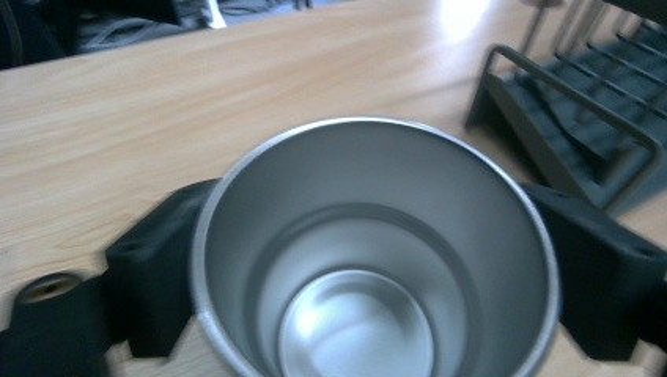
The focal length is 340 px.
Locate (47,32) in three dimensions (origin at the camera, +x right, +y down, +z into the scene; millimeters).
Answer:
(-952, -523, 1130)

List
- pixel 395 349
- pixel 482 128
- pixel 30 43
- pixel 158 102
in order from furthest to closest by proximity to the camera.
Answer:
pixel 30 43 > pixel 158 102 > pixel 482 128 > pixel 395 349

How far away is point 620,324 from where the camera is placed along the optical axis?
0.213 ft

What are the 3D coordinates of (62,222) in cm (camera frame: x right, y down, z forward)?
(-14.3, 1.8, 17.9)

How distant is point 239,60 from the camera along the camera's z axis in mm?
281

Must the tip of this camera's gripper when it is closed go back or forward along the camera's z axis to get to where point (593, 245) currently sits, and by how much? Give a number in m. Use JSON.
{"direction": "back", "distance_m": 0.047}

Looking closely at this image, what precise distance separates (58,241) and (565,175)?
256 mm

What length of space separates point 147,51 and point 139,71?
0.033 m

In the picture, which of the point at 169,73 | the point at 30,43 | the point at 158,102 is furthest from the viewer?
the point at 30,43

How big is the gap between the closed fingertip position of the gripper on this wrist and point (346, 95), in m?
0.155

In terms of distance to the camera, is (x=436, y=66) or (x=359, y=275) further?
(x=436, y=66)

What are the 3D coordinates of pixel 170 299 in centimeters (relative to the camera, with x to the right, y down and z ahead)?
(-3.3, 2.2, 6.8)

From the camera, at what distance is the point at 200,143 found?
0.217 metres

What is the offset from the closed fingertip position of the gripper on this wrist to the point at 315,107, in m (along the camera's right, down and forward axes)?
(-0.022, -0.064, 0.126)

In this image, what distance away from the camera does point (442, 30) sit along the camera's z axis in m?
0.313

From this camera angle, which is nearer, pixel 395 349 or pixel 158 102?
pixel 395 349

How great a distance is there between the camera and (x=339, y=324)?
104 mm

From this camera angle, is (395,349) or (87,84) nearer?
(395,349)

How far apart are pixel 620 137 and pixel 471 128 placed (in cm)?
7.7

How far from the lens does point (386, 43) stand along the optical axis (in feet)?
0.978

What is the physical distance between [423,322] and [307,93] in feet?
0.626

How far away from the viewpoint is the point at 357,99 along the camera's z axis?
24.5 centimetres

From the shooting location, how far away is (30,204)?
18.7cm

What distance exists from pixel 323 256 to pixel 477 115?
16.0 centimetres

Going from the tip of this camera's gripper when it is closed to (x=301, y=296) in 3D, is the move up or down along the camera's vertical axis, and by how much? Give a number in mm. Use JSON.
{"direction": "down", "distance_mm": 26}

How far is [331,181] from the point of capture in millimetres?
95
